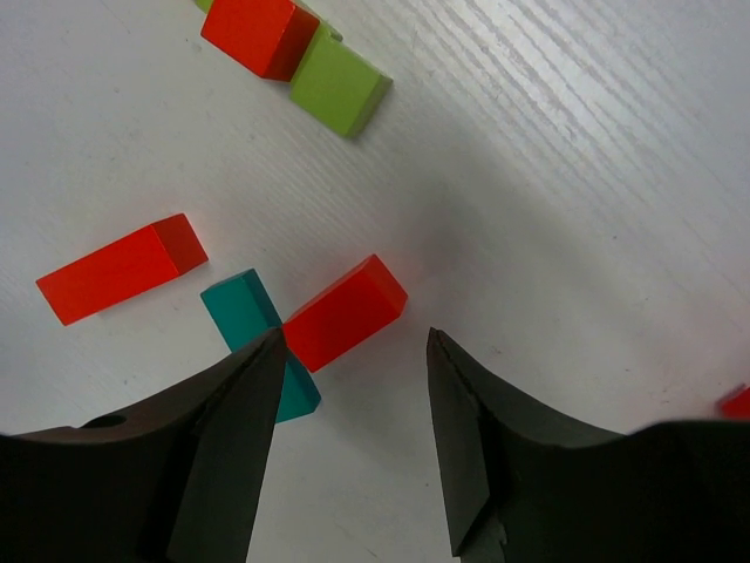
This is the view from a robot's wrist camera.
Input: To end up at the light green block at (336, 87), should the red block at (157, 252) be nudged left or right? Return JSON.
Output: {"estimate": "right"}
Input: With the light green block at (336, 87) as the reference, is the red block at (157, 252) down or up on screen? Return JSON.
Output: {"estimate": "down"}
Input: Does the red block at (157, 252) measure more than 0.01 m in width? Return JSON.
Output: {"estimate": true}
